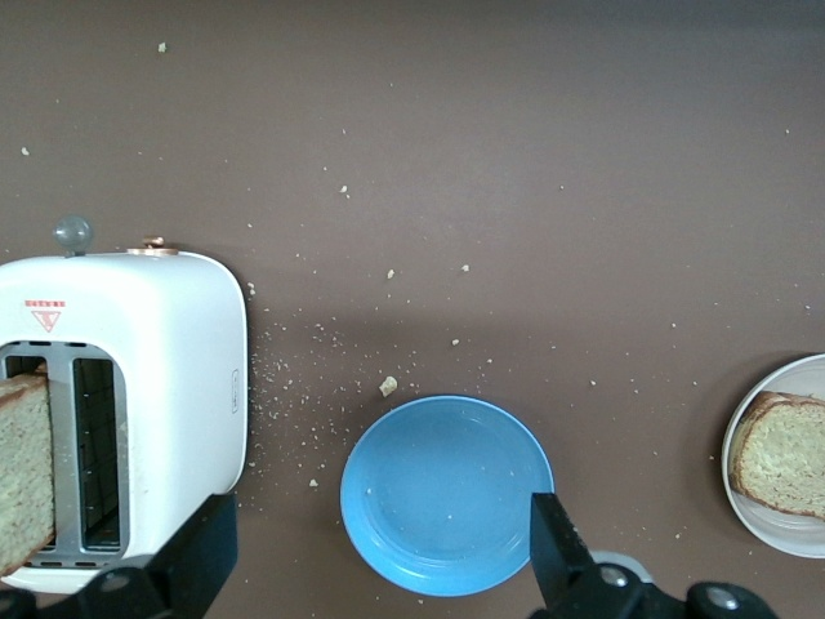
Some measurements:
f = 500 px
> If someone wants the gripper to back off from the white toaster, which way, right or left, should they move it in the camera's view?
Right
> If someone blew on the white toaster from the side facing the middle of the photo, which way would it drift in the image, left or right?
Left
